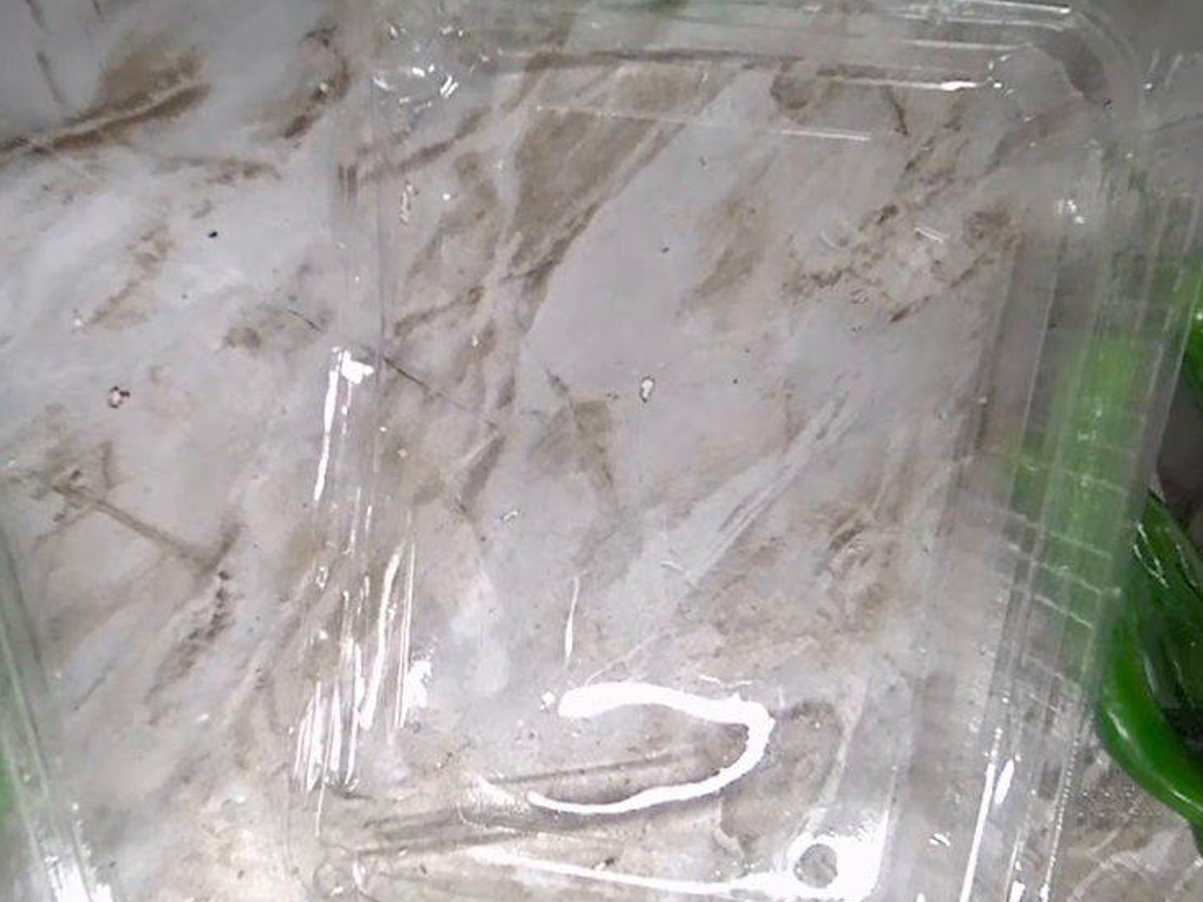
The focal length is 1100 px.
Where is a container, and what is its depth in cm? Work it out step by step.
Location: (742, 254)
Edge pixels: (323, 450), (1124, 533)
Apparent size = sqrt((1124 - 323)^2 + (533 - 450)^2) = 805 px
Actual size ≈ 17.2 cm
Depth = focal length * actual size / apparent size = 1100 * 17.2 / 805 = 23.5 cm
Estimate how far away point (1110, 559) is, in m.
0.234
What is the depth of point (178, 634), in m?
0.218
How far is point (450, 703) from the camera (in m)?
0.231
